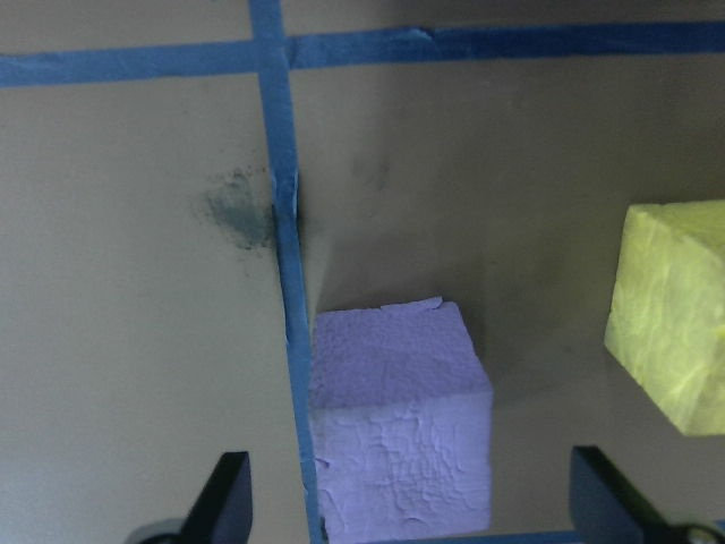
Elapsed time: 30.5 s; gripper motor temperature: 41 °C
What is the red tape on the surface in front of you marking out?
The tape is blue, not red, and its strips seem to mark out straight-edged areas on the surface.
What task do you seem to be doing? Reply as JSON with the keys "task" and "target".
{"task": "reaching toward a block, probably to pick it up", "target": "purple block"}
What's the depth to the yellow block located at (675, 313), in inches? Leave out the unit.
6.8
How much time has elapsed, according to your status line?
The elapsed time is 30.5 s.
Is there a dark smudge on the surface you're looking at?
Yes, there is.
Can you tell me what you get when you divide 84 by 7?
Dividing 84 by 7 gives 12.
